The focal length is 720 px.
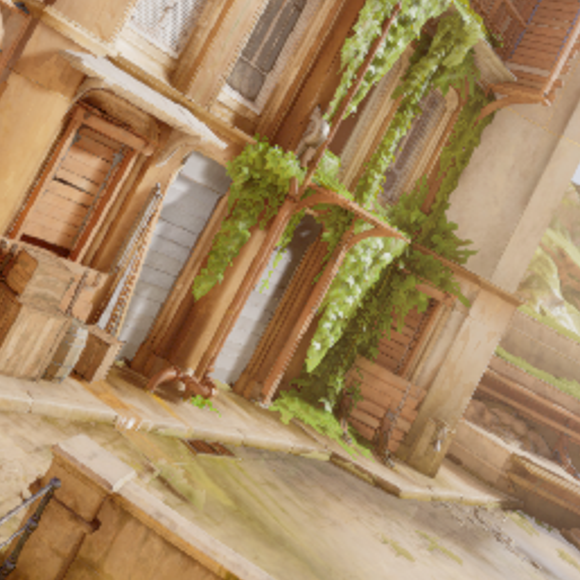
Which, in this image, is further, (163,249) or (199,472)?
(163,249)

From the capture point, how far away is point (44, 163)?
390 inches

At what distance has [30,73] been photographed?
8721 millimetres

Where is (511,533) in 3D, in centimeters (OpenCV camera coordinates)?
(478, 510, 1814)

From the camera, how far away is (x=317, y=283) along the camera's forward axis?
1547cm

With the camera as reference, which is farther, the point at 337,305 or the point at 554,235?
the point at 554,235

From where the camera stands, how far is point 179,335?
43.6 feet

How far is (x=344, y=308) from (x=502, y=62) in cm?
648

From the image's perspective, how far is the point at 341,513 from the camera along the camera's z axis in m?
12.8

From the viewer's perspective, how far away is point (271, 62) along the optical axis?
41.4 ft

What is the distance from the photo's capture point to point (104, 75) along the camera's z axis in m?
9.02

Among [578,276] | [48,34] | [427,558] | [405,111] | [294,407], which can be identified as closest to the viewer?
[48,34]

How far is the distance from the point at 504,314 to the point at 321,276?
4948 millimetres

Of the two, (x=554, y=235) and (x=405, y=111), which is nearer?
(x=405, y=111)

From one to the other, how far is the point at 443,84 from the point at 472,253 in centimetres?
418

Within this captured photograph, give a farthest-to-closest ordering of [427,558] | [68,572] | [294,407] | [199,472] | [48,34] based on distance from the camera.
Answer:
[294,407], [427,558], [199,472], [48,34], [68,572]

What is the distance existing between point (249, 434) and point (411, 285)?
19.4 feet

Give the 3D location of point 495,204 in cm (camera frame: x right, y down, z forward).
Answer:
(480, -218, 1760)

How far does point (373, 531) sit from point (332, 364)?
4.68 m

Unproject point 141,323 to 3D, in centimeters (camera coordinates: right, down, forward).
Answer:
(-264, 50, 1287)

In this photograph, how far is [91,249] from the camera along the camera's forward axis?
1122cm

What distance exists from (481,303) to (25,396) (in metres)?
11.4

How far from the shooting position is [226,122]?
38.2 feet
